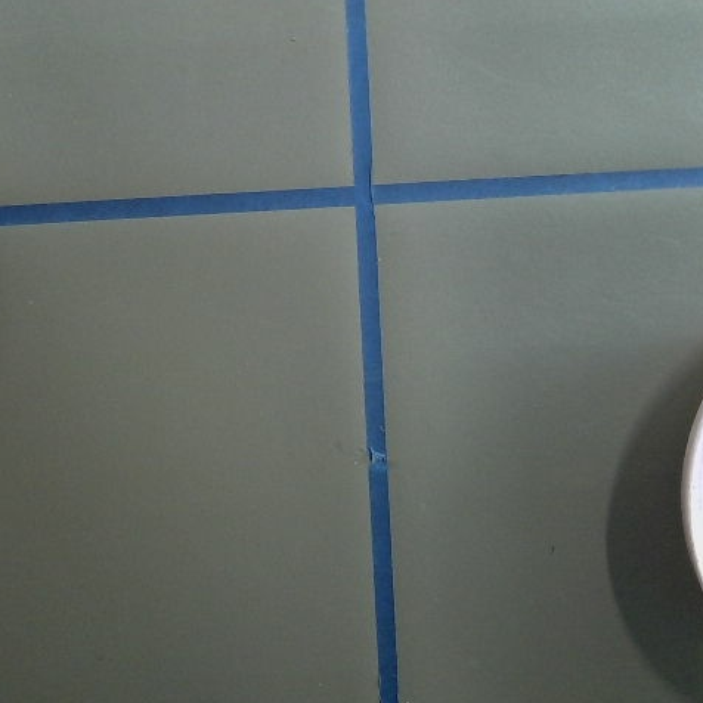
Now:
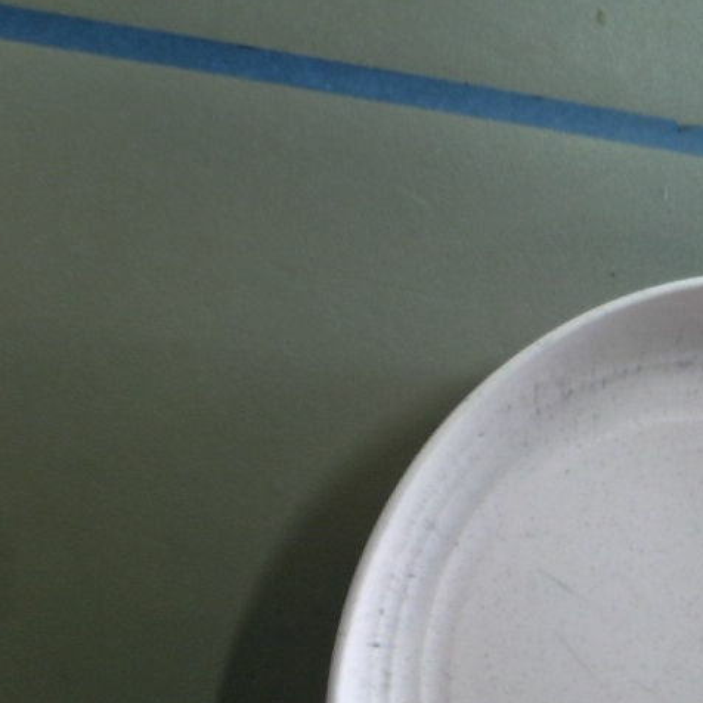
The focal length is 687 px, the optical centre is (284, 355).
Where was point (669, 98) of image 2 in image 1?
out of view
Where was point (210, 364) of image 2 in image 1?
[574, 355]
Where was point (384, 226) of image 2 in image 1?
[657, 260]
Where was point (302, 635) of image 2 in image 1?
[647, 490]
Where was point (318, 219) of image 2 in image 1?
[619, 264]
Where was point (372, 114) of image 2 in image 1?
[640, 198]
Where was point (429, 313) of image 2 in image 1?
[690, 304]
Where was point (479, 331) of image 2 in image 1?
out of view
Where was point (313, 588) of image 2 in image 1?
[650, 464]
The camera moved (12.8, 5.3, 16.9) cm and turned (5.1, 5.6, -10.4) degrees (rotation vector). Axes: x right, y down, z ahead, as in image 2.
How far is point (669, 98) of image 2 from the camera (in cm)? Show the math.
Match in image 1: out of view, so can't triangulate
Estimated depth: about 20.9 cm
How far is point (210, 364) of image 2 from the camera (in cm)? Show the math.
Match in image 1: (574, 355)
Lens distortion: small
Corrected for the turn = (574, 355) rotated by (-5.1, -5.6, 10.4) degrees = (490, 460)
Parallax in x = 490 - 210 = 280 px
Pixels from centre = 490 - 284 = 206 px
Depth = (focal length * move right - pixels from centre * move ahead) / parallax = (687 * 12.8 - 206 * 16.9) / 280 = (8793.6 - 3481.4) / 280 = 5312.2 / 280 = 19.0 cm
